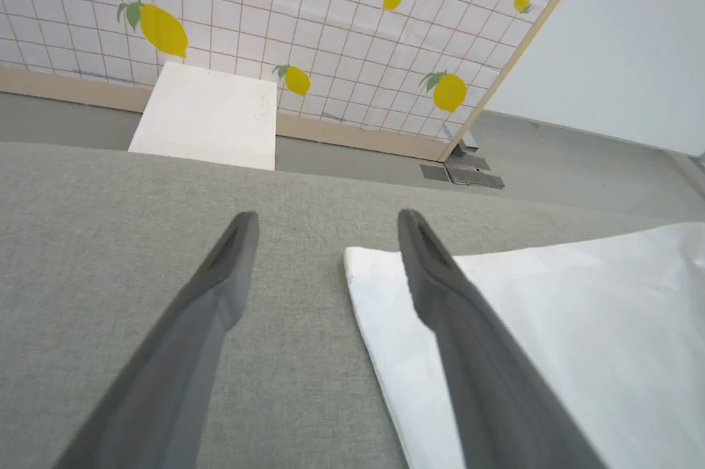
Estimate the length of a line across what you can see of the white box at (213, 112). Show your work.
True span ≈ 22.5 cm
Edge pixels: (147, 103), (276, 121)
Span in the image = √((276 − 147)² + (121 − 103)²) = 130 px
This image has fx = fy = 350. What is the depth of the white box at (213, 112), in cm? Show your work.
Depth = focal length × true span ÷ span in the image = 350 × 22.5 ÷ 130 = 60.6 cm
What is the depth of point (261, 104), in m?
0.684
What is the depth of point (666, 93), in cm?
104.1
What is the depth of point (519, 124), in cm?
119.6
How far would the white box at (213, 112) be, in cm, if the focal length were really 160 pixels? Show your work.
Depth = focal length × true span ÷ span in the image = 160 × 22.5 ÷ 130 = 27.7 cm
